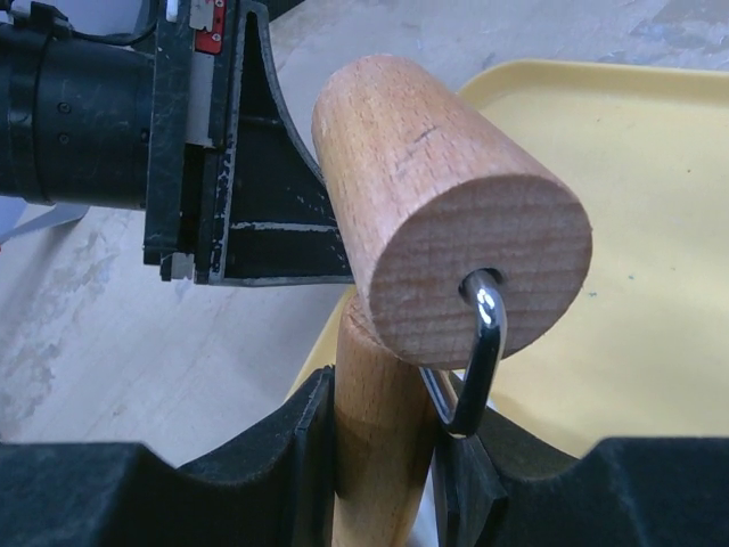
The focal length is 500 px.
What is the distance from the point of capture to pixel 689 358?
0.15 metres

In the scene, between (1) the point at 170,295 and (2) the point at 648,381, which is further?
(1) the point at 170,295

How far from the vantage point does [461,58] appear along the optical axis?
266 millimetres

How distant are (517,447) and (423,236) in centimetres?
4.1

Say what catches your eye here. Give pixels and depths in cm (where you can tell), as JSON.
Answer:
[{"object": "red-and-white sticker", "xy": [203, 14]}, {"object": "metal bracket", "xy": [480, 365], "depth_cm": 7.0}]

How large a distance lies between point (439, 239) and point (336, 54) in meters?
0.30

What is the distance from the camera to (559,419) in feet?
0.56

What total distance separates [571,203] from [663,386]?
124 millimetres

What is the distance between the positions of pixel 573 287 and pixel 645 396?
0.11 m

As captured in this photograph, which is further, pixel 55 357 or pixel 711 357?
pixel 55 357

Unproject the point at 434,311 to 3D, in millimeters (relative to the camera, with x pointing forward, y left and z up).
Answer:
(69, -10, -5)

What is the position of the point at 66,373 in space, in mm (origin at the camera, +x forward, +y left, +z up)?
(377, 221, -74)

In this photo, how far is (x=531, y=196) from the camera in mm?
64

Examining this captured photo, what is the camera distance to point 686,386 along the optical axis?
152mm

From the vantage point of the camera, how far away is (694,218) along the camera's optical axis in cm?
16.9

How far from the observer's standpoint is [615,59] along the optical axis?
0.698 feet

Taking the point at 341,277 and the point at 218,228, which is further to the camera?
the point at 341,277

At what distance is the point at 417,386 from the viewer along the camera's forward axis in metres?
0.10
